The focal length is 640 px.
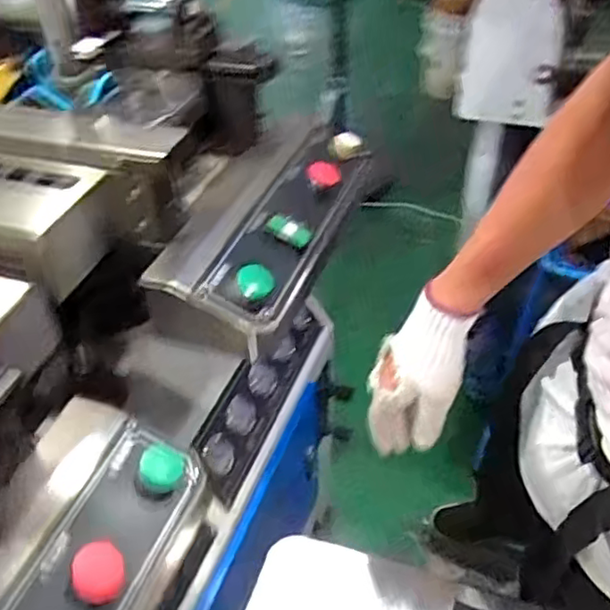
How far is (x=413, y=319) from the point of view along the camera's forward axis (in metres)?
0.614

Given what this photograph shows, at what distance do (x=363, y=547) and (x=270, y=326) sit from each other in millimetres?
927

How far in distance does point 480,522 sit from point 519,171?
1029 millimetres

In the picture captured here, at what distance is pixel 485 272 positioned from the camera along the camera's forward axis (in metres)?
0.579

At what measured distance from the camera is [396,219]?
7.750ft

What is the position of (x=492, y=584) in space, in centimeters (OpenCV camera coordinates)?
(40.1, 59.7, 132.5)

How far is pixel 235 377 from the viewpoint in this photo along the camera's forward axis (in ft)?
2.955

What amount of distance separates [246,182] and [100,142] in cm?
19.9

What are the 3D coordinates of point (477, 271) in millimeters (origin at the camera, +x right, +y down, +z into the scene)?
(149, -27, 577)

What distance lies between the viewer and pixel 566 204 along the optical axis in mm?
551

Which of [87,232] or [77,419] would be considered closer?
[77,419]

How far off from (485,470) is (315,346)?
644 mm

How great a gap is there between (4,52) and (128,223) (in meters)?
0.405

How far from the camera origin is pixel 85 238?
66.9 centimetres

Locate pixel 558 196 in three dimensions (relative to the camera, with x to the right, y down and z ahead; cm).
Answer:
(20.2, -8.4, 54.6)

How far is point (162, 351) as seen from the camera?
927mm

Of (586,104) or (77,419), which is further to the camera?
(77,419)

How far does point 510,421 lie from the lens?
148.8 cm

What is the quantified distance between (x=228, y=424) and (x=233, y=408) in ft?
0.080

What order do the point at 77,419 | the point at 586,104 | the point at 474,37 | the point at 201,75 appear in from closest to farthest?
the point at 586,104, the point at 77,419, the point at 201,75, the point at 474,37

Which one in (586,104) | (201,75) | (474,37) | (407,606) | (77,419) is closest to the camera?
(586,104)

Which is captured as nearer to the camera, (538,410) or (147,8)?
(538,410)

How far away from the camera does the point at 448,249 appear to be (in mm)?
2506
